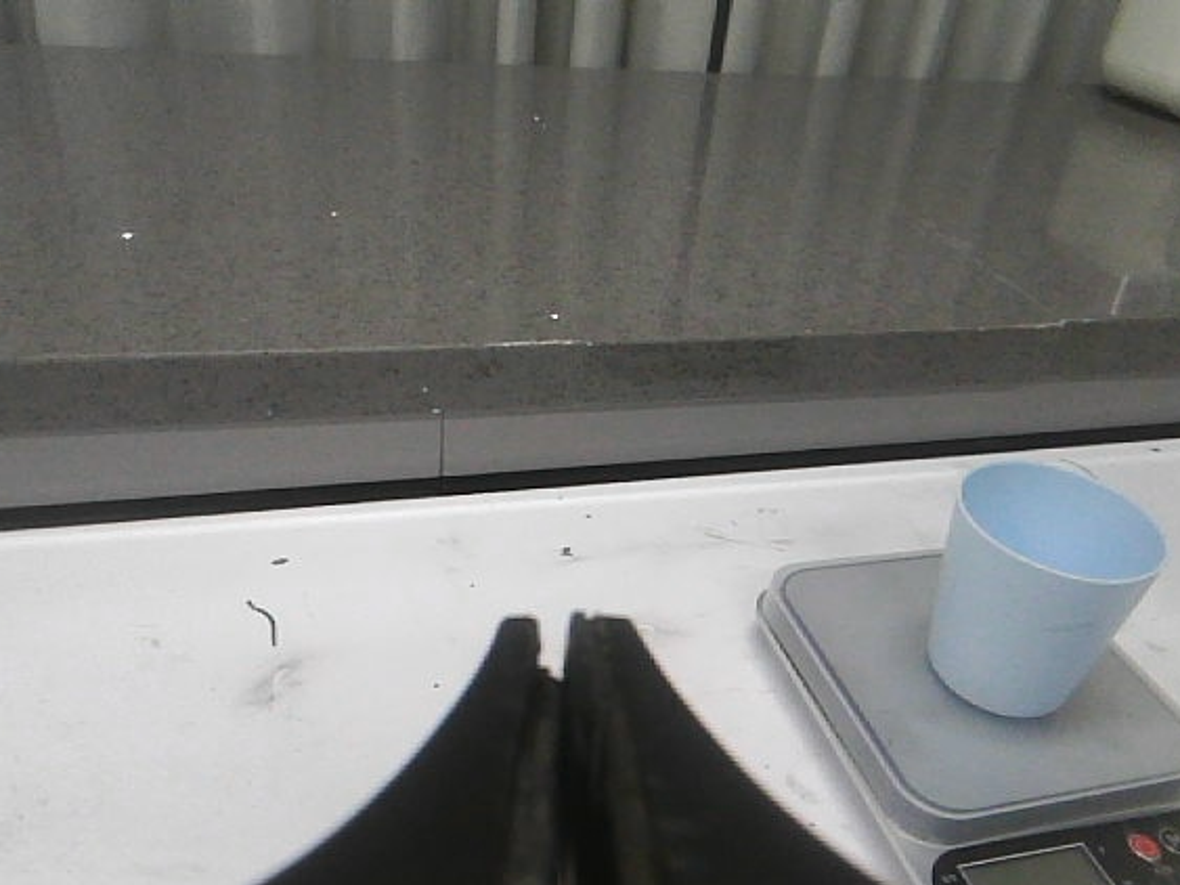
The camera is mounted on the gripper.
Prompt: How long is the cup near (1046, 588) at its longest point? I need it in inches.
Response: 4.0 inches

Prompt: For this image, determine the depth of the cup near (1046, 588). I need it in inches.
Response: 14.5 inches

